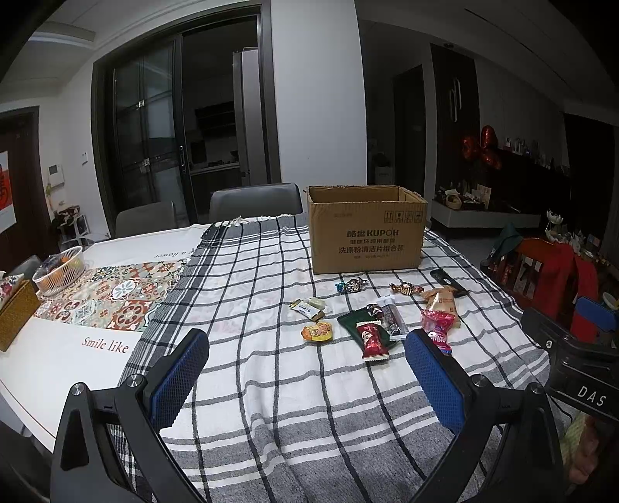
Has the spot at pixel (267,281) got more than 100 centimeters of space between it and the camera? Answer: Nope
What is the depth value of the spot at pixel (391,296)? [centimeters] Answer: 39.2 centimeters
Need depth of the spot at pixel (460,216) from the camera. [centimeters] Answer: 209.6 centimeters
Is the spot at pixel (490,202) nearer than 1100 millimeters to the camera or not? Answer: Nope
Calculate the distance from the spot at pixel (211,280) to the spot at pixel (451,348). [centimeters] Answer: 47.3 centimeters
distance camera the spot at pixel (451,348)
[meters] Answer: 0.274 meters
